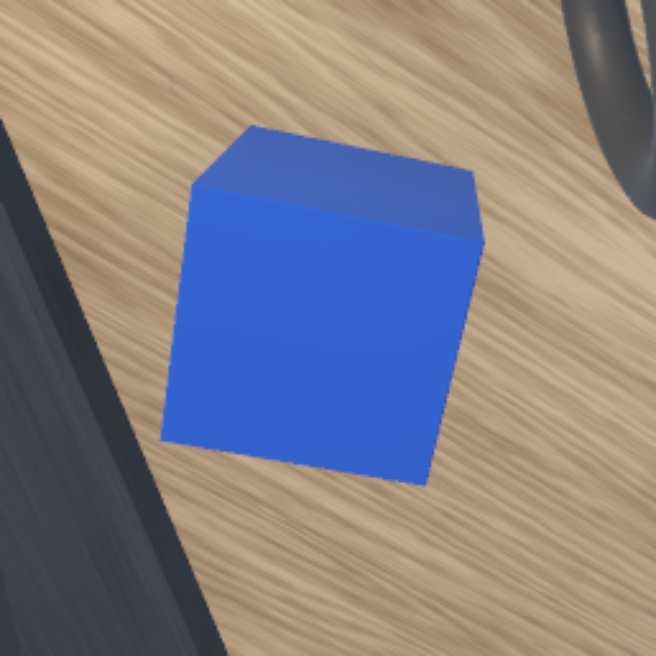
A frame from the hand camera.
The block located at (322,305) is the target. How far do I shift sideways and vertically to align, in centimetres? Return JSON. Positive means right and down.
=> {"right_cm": -1.9, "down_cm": -0.9}
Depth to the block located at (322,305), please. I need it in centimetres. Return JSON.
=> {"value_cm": 13.0}
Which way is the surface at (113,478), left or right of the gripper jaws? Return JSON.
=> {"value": "left"}
